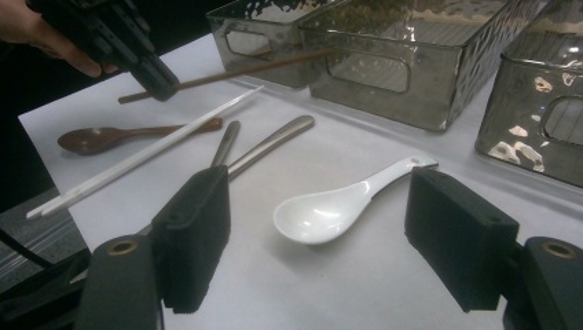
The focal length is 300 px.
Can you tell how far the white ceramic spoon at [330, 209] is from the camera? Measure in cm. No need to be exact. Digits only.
20
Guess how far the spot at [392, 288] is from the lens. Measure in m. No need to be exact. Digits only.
0.17
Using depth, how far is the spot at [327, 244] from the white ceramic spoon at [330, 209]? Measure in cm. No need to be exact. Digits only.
2
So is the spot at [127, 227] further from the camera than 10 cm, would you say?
yes
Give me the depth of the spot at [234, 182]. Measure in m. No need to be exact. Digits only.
0.25
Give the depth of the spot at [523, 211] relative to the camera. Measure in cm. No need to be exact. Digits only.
19
